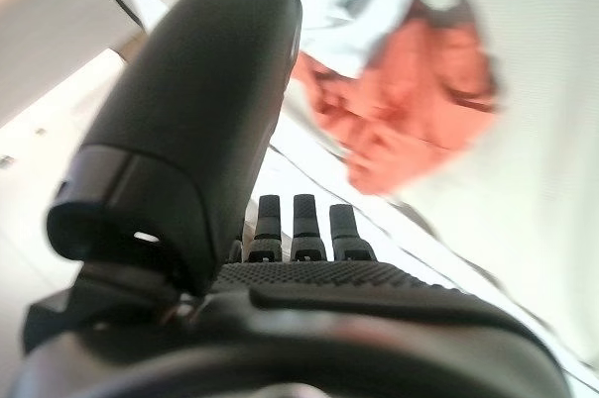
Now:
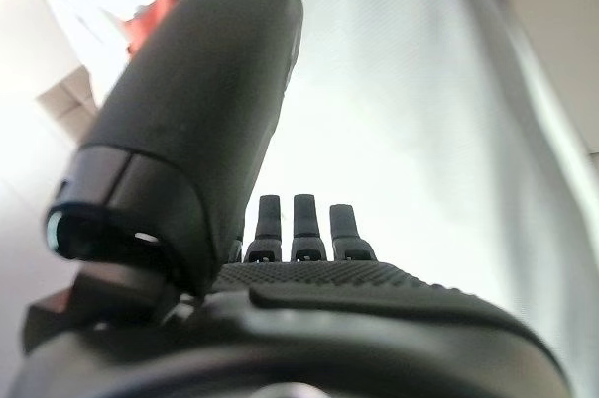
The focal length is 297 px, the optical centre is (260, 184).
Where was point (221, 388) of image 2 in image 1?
on the gripper
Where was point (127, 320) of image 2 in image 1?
on the gripper
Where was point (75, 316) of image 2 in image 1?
on the gripper
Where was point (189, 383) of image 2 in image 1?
on the gripper
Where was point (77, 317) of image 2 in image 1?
on the gripper
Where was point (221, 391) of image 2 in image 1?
on the gripper
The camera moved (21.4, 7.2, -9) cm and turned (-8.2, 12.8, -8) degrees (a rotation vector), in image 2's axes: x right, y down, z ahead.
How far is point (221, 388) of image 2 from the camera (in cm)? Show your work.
In image 1: it moves with the camera, so can't triangulate
Estimated depth ≈ 4.5 cm
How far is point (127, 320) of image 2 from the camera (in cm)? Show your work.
In image 1: it moves with the camera, so can't triangulate
Estimated depth ≈ 5.1 cm
